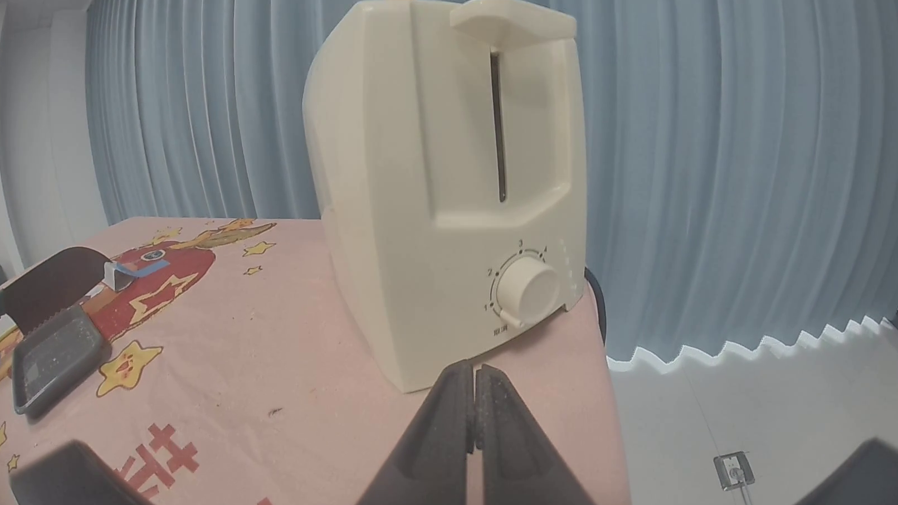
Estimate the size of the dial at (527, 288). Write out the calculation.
Real span ≈ 3.2 cm
Endpoints: (503, 320), (547, 264)
Span in the image = √((547 − 503)² + (320 − 264)²) = 71 px
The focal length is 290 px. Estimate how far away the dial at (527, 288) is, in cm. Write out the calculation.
Depth = focal length × real span ÷ span in the image = 290 × 3.2 ÷ 71 = 13.1 cm
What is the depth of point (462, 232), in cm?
11.1
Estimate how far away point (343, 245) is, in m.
0.122
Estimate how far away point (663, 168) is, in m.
0.713
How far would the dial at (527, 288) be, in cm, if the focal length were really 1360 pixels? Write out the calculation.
Depth = focal length × real span ÷ span in the image = 1360 × 3.2 ÷ 71 = 61.3 cm
